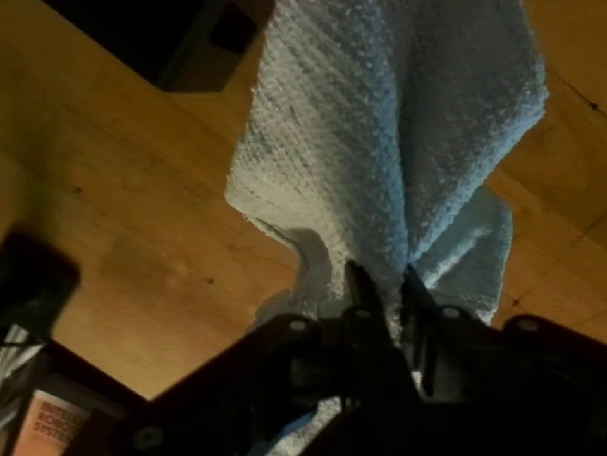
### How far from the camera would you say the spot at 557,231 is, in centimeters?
About 38.6 cm from the camera.

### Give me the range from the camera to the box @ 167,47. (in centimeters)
Close to 23.7 cm.

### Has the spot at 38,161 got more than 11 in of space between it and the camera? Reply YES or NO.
YES

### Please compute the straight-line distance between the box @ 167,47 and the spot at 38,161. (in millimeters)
I get 232 mm.

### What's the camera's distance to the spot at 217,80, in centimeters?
33.2 cm, roughly.

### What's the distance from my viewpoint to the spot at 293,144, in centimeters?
About 15.8 cm.

